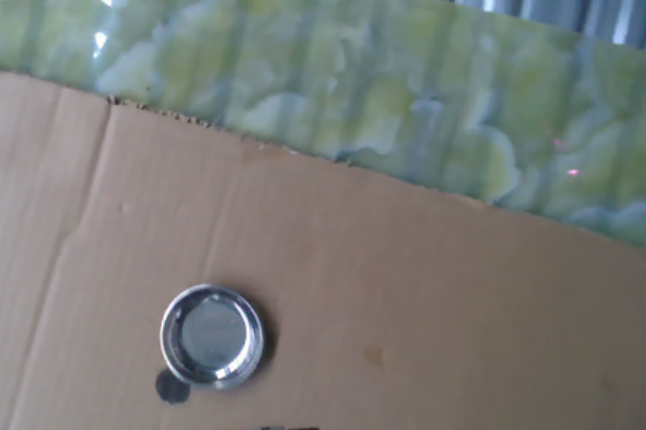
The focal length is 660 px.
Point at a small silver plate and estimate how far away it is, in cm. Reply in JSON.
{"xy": [210, 327], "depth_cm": 39.3}
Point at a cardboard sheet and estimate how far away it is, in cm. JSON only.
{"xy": [502, 343], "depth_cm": 39.1}
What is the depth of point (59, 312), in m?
0.397
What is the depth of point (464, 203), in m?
0.390
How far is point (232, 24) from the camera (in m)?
0.393
